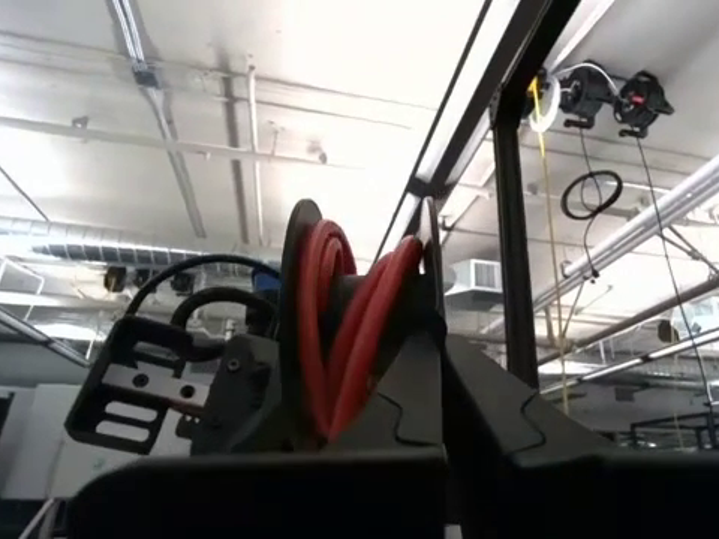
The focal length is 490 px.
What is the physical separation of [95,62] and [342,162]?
57.46 inches

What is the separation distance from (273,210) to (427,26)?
188.6cm

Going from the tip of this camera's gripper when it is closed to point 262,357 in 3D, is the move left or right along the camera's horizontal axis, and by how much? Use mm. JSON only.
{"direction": "left", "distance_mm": 61}

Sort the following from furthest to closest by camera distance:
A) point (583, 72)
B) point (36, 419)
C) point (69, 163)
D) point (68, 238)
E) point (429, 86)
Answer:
point (36, 419) > point (68, 238) > point (69, 163) > point (429, 86) > point (583, 72)

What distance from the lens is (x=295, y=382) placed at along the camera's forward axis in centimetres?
11.8

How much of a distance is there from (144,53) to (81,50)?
33.1 centimetres

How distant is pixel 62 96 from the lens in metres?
2.97

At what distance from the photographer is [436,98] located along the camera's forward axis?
2.71 m

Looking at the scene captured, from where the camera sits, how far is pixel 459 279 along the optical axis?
153.56 inches

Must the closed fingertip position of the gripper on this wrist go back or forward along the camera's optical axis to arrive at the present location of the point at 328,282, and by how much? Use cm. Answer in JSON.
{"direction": "forward", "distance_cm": 2.4}

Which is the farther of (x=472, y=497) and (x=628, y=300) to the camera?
(x=628, y=300)

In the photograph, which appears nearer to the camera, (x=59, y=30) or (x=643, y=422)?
(x=59, y=30)

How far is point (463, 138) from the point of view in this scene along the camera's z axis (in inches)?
71.16

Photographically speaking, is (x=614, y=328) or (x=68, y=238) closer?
(x=68, y=238)

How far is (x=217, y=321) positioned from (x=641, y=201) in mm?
3302

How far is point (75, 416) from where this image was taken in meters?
0.21

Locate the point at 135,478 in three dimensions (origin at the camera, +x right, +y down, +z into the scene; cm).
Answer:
(-1.6, 1.5, 3.7)

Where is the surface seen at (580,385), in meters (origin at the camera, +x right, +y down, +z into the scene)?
(2.540, 1.335, 5.335)

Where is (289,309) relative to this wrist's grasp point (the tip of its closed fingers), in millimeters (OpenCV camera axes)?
(-37, -10, 11)

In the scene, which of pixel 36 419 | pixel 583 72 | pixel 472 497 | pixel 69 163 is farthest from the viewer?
pixel 36 419

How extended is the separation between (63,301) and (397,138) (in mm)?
3730

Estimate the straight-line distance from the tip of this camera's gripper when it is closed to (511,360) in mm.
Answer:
618

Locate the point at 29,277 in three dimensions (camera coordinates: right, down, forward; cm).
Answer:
(-301.9, 7.7, 472.2)

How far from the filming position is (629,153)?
287.7cm

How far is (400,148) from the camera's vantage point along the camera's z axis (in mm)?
3087

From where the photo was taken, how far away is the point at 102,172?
11.633 feet

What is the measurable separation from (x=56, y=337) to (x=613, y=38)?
214.90 inches
